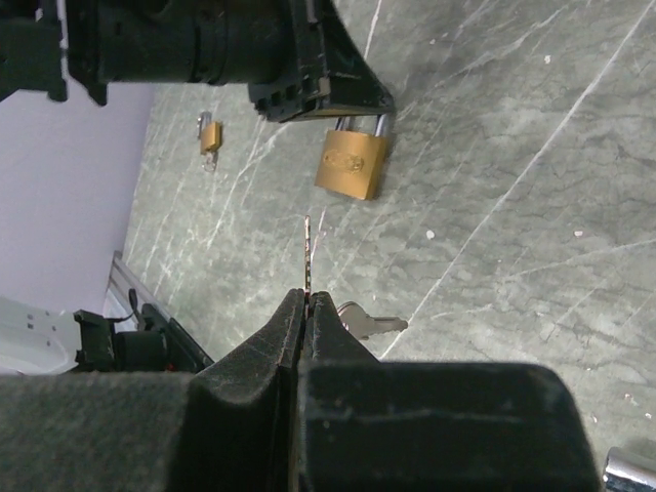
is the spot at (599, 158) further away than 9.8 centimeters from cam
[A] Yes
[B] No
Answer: A
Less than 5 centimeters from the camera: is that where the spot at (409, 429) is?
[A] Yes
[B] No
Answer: A
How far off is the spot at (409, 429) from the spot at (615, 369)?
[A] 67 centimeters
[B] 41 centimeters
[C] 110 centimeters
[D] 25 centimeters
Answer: D
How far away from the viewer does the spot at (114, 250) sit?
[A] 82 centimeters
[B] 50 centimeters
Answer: A
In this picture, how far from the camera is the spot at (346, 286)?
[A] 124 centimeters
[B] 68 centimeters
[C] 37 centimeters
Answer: C
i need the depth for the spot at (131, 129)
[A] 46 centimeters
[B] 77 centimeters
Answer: B
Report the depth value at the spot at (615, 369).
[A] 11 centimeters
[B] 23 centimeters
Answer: B
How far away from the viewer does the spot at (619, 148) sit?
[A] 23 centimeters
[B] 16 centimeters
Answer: A
